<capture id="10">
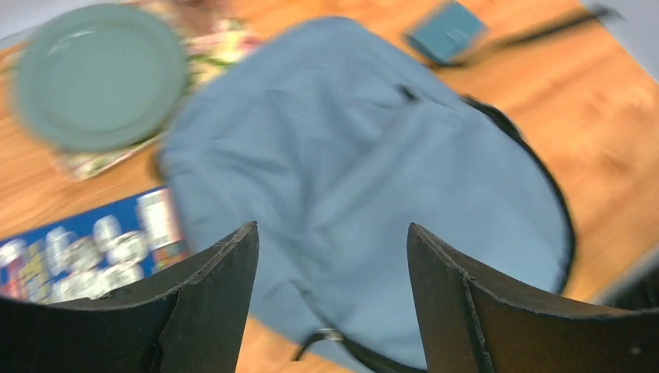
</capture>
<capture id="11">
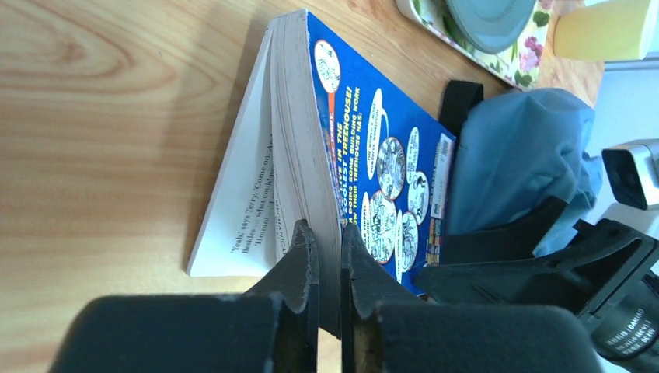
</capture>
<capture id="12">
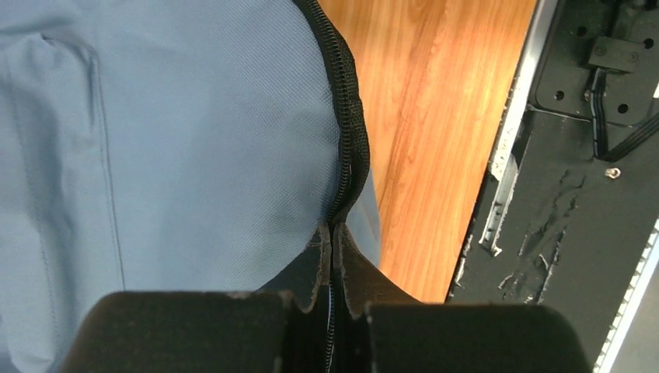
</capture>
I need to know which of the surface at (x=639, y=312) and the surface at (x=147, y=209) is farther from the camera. The surface at (x=639, y=312)
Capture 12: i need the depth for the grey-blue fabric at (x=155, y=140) ~19.4 centimeters
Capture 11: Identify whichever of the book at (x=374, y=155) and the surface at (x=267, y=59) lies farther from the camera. The book at (x=374, y=155)
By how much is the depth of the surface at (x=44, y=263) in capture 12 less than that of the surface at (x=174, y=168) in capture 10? 13.2 centimeters
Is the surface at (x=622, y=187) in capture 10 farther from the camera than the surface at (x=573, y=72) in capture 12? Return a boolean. True
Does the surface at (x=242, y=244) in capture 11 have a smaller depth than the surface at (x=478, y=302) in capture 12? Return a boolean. True
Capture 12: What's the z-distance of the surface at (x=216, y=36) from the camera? ~16.9 centimeters
